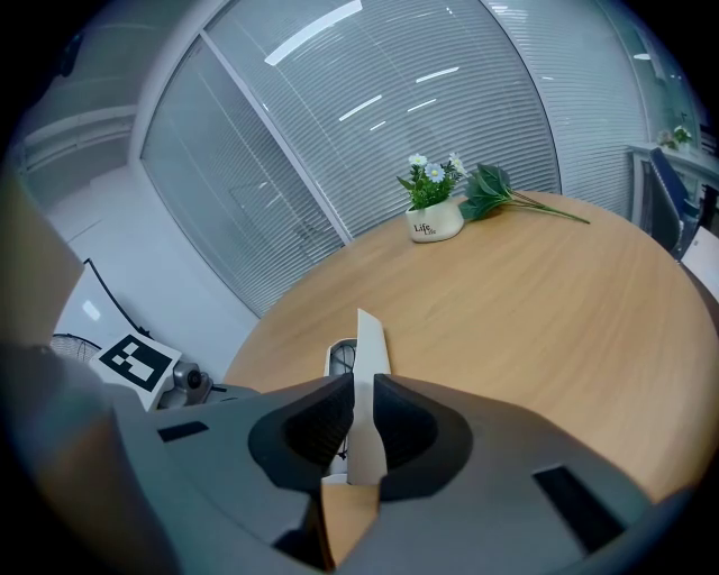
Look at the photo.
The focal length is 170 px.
Could you estimate how far the plant pot is from the camera? Use a full sentence.
From the viewpoint of this photo, the plant pot is 34.3cm away.
Compute the depth of the spot at pixel (257, 311) in camera coordinates. Use a full sentence.
The spot at pixel (257, 311) has a depth from the camera of 132.4cm.
distance camera the spot at pixel (506, 294)
Use a full sentence.
From the viewpoint of this photo, the spot at pixel (506, 294) is 17.1cm away.
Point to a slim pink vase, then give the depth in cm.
This photo doesn't show any slim pink vase.
